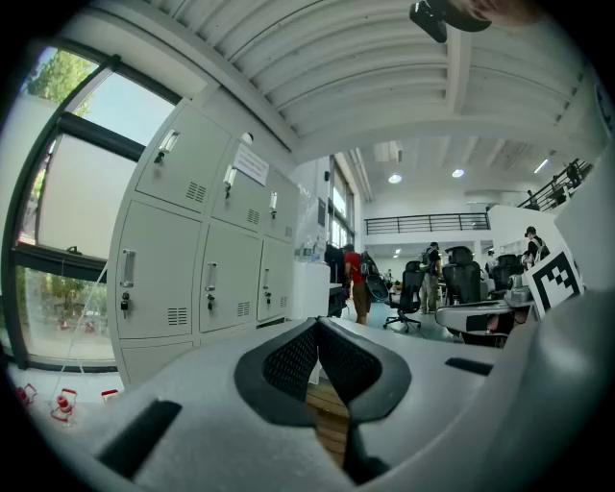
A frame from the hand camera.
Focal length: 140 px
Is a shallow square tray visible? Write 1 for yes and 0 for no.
0
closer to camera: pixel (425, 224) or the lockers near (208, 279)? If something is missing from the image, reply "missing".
The lockers near (208, 279).
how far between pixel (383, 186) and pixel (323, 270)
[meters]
6.23 m.
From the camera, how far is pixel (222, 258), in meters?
0.54 m.
